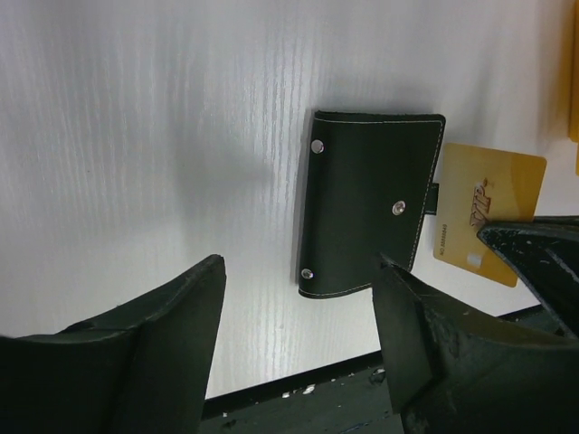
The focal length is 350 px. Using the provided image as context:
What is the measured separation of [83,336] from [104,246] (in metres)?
0.108

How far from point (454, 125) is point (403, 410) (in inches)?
6.76

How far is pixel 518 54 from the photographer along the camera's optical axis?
0.211 meters

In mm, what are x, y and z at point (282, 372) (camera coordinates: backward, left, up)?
(-242, 8, -107)

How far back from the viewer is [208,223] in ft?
0.572

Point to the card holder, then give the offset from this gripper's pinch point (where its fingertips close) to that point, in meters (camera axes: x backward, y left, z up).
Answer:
(371, 203), offset (-0.044, -0.041, 0.027)

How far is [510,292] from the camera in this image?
0.324 m

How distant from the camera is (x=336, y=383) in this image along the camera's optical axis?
0.268 metres

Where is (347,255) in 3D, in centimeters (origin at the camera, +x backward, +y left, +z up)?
(-20.0, -3.0, -2.1)

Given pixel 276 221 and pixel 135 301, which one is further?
pixel 276 221

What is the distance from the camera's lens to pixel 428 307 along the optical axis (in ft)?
0.285

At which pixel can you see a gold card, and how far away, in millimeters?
[488, 212], 205 millimeters

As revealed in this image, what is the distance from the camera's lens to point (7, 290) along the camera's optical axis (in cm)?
14.9

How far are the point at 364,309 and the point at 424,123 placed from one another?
0.132m

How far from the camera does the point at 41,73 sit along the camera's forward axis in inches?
4.91

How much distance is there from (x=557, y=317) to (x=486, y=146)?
111 mm

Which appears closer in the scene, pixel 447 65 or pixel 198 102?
pixel 198 102

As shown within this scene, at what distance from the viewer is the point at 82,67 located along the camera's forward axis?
5.08 inches

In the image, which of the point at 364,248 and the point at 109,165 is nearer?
the point at 109,165
